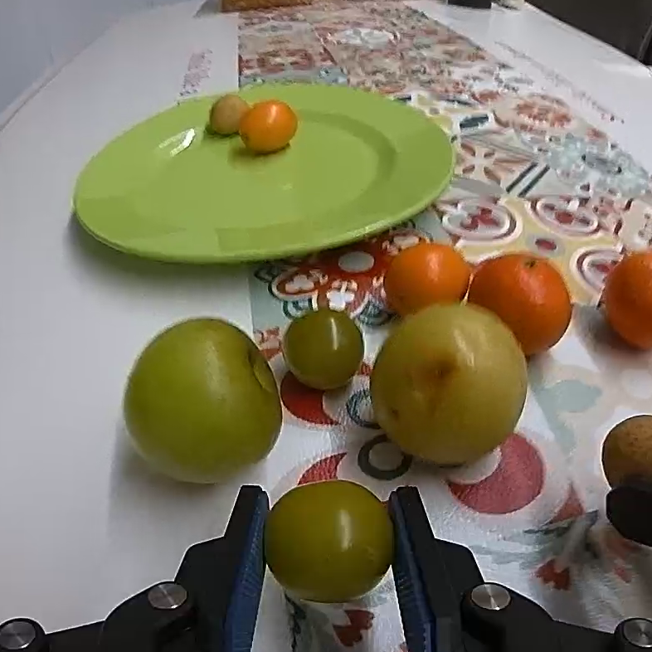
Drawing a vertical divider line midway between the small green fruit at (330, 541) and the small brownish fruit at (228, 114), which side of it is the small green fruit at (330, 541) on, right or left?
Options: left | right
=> right
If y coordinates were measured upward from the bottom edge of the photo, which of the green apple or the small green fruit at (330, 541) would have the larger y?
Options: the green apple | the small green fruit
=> the green apple
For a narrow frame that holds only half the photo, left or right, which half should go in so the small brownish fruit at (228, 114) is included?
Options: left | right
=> left
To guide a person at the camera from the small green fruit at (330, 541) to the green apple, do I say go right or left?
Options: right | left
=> left
